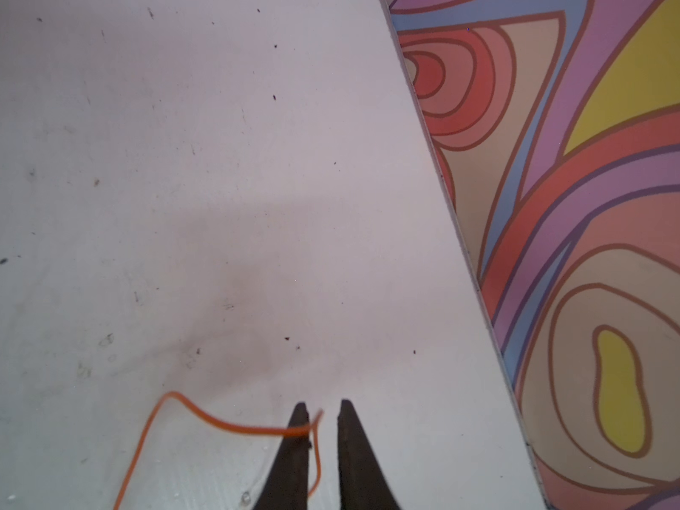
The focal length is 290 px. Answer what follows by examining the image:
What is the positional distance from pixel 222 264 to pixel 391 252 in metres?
0.122

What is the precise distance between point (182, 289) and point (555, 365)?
315 millimetres

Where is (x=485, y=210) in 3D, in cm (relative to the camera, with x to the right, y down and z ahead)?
(14.7, -4.3, 30.4)

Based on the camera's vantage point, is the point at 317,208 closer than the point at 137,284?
No

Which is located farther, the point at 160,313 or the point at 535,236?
the point at 535,236

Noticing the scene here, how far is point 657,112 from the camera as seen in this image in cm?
19.5

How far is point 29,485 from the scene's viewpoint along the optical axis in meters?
0.108

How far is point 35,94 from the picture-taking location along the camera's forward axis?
5.28 inches

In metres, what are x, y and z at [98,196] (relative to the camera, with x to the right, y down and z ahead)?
(-0.126, -0.029, 0.139)

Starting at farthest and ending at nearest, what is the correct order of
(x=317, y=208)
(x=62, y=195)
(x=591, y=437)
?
(x=591, y=437) > (x=317, y=208) > (x=62, y=195)

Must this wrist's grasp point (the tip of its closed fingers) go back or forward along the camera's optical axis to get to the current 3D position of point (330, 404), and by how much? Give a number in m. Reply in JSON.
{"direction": "forward", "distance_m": 0.079}

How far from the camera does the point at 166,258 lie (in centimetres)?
14.8

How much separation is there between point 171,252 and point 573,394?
13.26 inches

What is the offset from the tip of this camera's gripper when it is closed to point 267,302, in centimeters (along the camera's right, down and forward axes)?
(-3.6, -2.3, 7.4)

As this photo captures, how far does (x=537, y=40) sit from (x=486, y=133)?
0.071 meters

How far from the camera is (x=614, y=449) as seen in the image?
9.77 inches

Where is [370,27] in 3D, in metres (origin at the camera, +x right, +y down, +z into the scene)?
(0.027, -0.196, 0.265)

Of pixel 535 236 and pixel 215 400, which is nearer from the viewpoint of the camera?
pixel 215 400

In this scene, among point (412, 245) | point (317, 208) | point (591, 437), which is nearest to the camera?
point (317, 208)

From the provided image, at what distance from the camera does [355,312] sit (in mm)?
195

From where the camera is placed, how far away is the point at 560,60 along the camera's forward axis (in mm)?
230

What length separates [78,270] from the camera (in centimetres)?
12.9

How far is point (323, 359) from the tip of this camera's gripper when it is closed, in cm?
8.4

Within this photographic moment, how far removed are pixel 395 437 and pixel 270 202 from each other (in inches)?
6.49

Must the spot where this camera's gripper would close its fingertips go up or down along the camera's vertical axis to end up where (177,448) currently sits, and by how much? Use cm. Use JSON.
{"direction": "down", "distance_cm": 3.8}

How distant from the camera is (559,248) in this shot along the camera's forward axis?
0.254 m

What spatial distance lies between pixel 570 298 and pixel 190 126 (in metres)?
0.315
